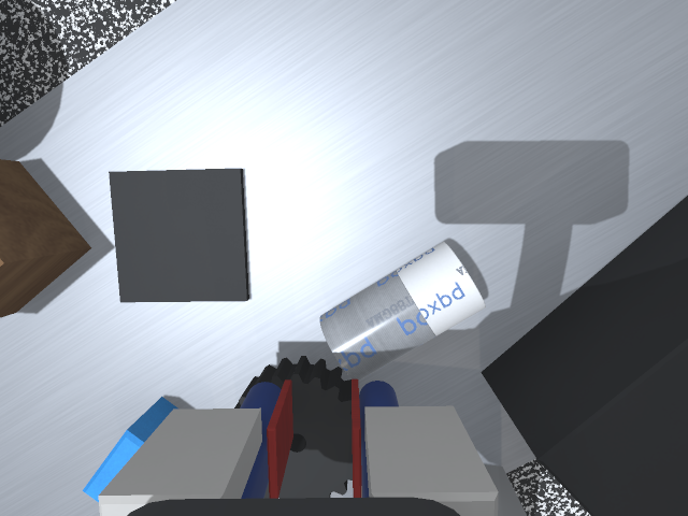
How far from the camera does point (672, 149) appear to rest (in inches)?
6.08

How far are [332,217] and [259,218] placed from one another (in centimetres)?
2.7

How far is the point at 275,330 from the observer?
0.560 feet

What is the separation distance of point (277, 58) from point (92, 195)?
0.280ft

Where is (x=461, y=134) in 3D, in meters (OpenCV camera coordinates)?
(0.041, -0.043, 0.158)

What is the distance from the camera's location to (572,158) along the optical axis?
157mm

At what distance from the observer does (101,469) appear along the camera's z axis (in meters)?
0.151

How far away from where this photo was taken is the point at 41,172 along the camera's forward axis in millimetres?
168

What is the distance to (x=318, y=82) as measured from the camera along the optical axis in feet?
0.519

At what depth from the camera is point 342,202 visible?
0.535ft

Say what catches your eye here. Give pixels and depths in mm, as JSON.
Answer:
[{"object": "tile", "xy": [180, 235], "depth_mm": 165}, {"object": "battery", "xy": [401, 312], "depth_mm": 141}, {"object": "gear", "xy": [318, 425], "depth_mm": 155}]

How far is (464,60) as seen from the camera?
0.507ft

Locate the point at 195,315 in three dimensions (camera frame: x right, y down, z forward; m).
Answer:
(-0.057, 0.022, 0.172)

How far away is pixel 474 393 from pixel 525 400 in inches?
1.47

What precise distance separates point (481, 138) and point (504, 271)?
4.8 centimetres
